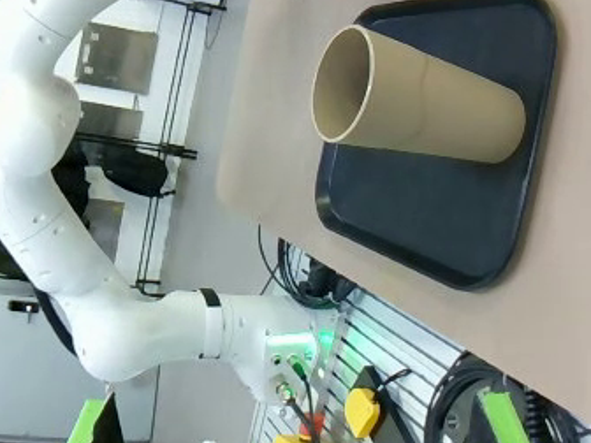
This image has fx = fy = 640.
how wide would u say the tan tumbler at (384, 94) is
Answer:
About 7.3 cm across.
